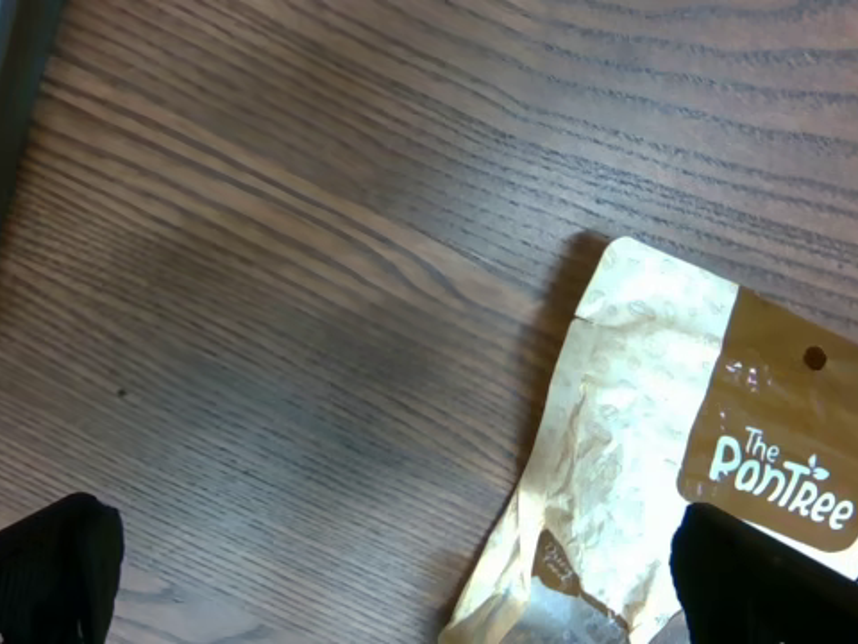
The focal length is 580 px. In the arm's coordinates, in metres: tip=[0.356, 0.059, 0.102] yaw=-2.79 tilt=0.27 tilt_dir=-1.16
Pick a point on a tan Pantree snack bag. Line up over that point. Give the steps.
Tan Pantree snack bag: pixel (728, 408)
Going straight down, the gripper lands at: (393, 360)
Error right in the image ≈ 0.101 m
Error up in the image ≈ -0.005 m
Image right, in the arm's axes = (cos(yaw), sin(yaw)) = (cos(-2.79), sin(-2.79)) = (-0.939, -0.344)
Image up, in the arm's axes = (-sin(yaw), cos(yaw)) = (0.344, -0.939)
Move = error right · image right + error up · image up = 0.101 · (-0.939, -0.344) + (-0.005) · (0.344, -0.939) = (-0.097, -0.030) m
Target = tip + move = (0.356, 0.059) + (-0.097, -0.030) = (0.259, 0.029) m
Distance to move = √((-0.097)² + (-0.030)²) = 0.102 m
Lined up already (within 0.02 m)? 0.102 ≥ 0.02, so no
